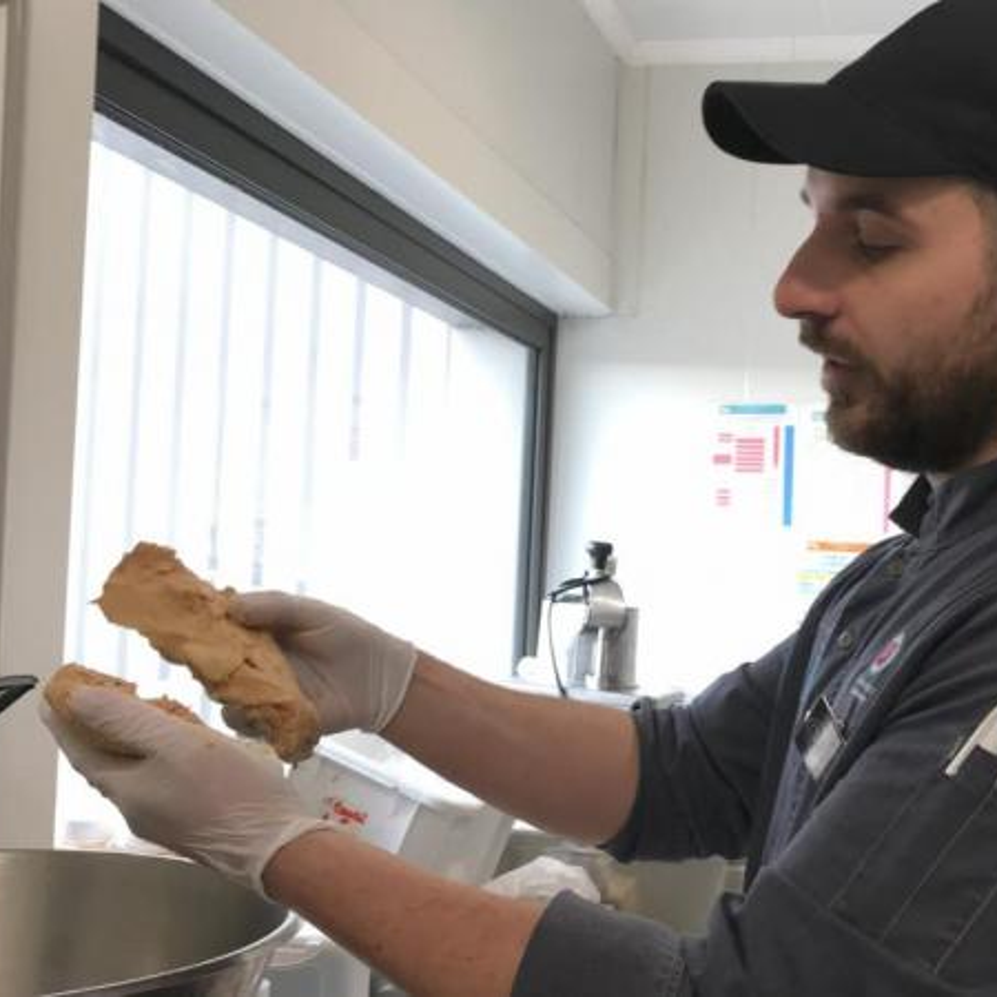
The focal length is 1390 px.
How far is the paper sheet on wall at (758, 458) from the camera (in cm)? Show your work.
Endpoints: (753, 402), (753, 523)
Actual size: about 29.9 cm
Size in pixels = 523 - 402 = 121 px
Distance = focal length * actual size / size in pixels = 1390 * 29.9 / 121 = 343.5 cm
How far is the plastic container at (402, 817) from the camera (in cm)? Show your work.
Endpoints: (297, 765), (495, 874)
Actual size: about 30.9 cm
Size in pixels = sqrt((495 - 297)^2 + (874 - 765)^2) = 226 px
Distance = focal length * actual size / size in pixels = 1390 * 30.9 / 226 = 190.0 cm
